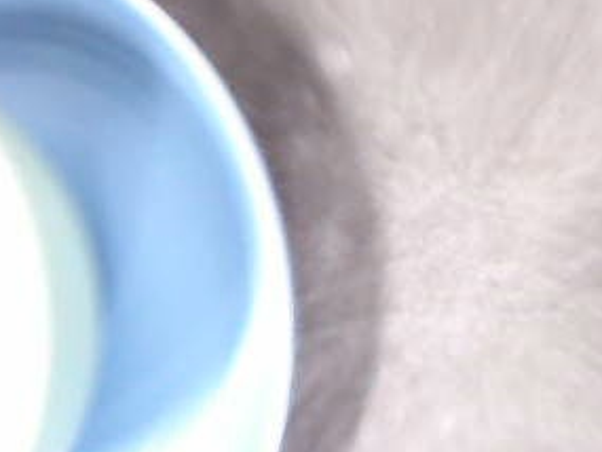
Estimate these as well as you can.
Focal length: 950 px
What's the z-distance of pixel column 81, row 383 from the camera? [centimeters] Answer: 22.2cm.
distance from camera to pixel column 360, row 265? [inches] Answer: 8.8in.
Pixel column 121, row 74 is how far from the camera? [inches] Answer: 9.3in.
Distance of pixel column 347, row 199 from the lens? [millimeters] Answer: 225mm.
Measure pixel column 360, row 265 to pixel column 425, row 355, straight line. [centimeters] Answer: 2.6cm.
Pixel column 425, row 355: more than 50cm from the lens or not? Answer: No.
